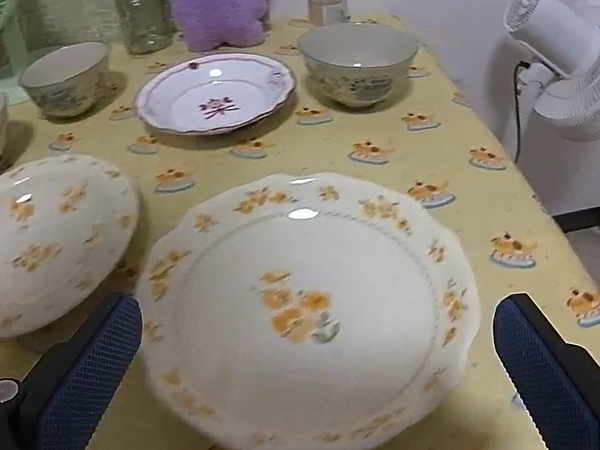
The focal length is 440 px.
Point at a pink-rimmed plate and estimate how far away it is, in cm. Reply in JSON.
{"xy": [216, 93], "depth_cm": 50.8}
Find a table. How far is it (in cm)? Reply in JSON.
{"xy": [529, 248], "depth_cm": 31.9}
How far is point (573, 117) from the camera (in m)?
0.620
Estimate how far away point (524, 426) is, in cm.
21.0
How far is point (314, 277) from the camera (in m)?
0.301
